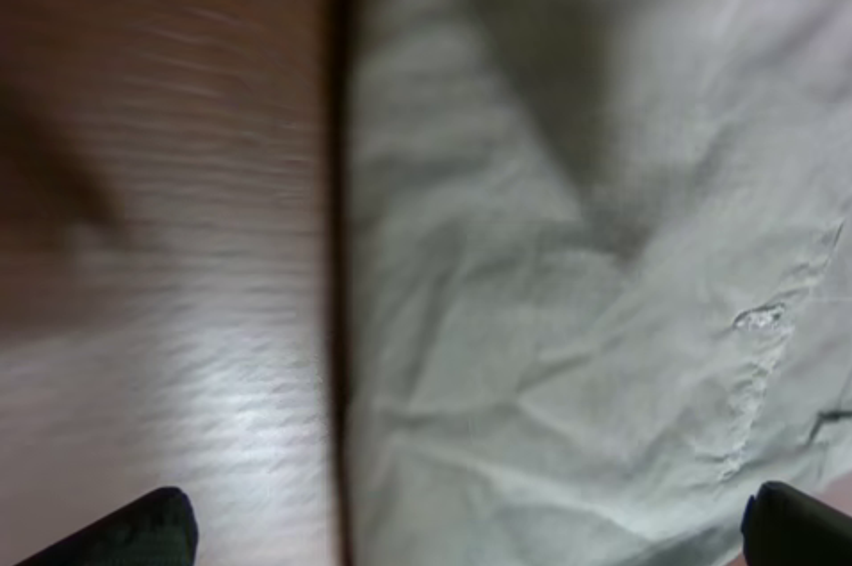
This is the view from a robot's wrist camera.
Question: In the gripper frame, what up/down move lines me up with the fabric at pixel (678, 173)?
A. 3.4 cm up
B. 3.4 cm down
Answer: A. 3.4 cm up

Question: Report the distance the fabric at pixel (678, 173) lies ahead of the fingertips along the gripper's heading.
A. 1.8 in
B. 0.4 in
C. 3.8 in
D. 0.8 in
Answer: C. 3.8 in

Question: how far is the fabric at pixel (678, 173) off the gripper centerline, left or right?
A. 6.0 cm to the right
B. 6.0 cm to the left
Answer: A. 6.0 cm to the right

